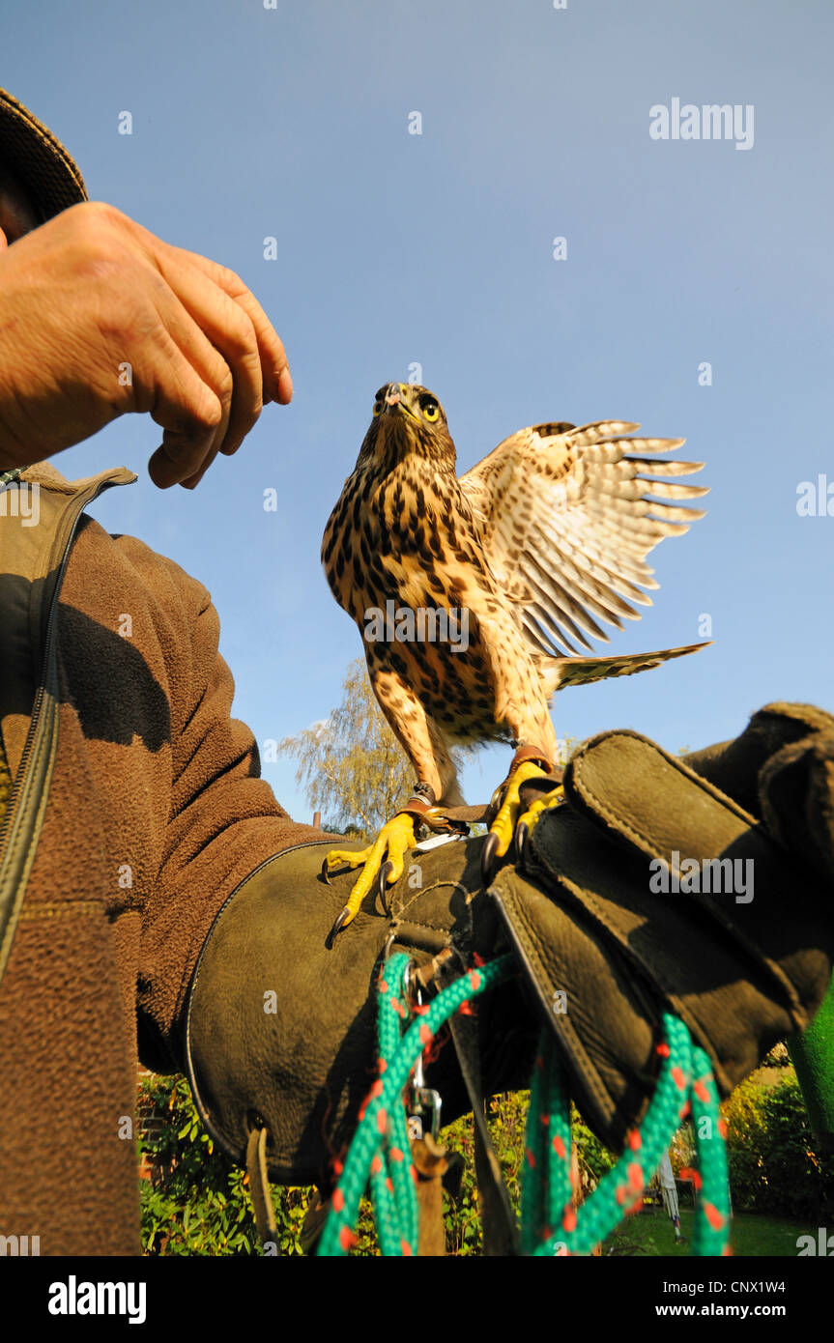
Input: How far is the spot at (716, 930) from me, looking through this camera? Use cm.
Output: 24.6
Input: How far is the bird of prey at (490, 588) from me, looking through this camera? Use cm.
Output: 56.8
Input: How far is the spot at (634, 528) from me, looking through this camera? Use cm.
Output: 77.3
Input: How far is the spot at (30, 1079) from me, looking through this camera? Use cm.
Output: 24.2
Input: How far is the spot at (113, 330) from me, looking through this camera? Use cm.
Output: 25.3
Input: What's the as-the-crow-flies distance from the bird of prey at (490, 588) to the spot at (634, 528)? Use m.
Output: 0.261
